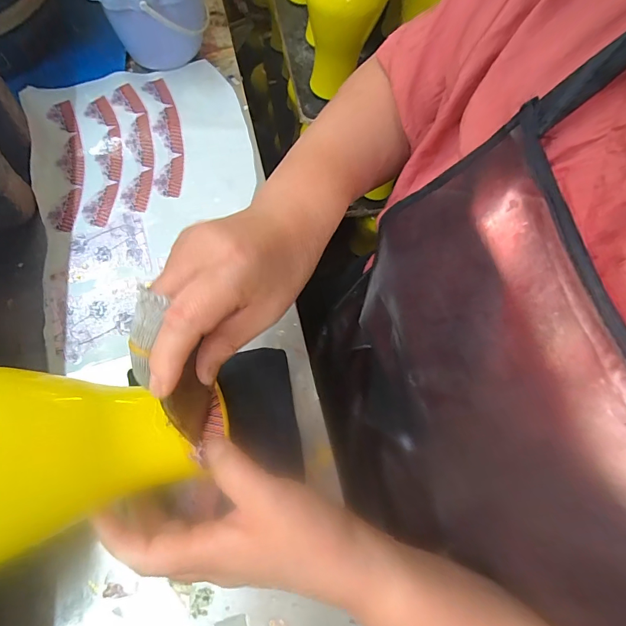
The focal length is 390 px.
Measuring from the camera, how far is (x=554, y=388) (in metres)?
0.186

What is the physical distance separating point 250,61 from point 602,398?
1.230m

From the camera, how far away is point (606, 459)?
0.572 feet

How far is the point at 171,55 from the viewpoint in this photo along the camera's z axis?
511 millimetres

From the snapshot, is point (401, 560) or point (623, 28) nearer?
point (623, 28)

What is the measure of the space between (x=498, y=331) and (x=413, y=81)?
199 millimetres

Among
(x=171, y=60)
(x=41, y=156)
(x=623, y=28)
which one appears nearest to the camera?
(x=623, y=28)

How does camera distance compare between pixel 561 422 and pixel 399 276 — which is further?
pixel 399 276

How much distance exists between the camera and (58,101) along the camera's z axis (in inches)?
18.83

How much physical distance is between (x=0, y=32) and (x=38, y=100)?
8.8 cm

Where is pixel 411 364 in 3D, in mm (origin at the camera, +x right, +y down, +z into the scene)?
(61, 34, 271)

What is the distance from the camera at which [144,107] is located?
48.2 cm

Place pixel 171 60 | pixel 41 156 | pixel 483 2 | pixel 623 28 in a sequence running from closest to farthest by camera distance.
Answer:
pixel 623 28, pixel 483 2, pixel 41 156, pixel 171 60

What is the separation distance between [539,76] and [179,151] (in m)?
0.390

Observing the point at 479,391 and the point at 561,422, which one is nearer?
the point at 561,422

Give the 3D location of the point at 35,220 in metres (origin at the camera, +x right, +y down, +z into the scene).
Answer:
(-0.323, -0.107, 0.409)

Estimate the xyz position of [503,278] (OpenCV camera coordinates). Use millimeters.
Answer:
(90, -17, 210)

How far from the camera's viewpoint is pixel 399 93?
30.9 centimetres

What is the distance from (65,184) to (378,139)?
1.211 feet

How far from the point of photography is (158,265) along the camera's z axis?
1.323ft

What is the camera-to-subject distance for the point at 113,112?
1.574 ft

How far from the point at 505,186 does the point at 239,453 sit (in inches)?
7.87

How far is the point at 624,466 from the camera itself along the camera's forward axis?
0.170 m
